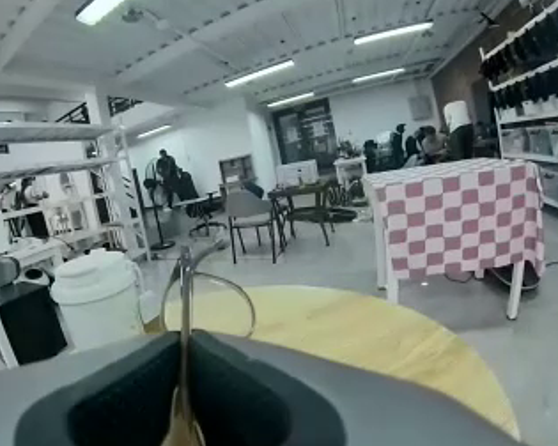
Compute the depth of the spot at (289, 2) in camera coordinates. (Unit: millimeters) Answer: Approx. 2622 mm
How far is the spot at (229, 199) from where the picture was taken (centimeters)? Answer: Approx. 259.1 cm
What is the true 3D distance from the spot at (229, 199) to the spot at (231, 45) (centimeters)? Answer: Approx. 267.2 cm
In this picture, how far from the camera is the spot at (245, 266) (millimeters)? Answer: Approx. 2763 mm
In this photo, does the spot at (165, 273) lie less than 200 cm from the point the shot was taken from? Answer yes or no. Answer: No
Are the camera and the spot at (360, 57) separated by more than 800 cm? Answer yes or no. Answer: No
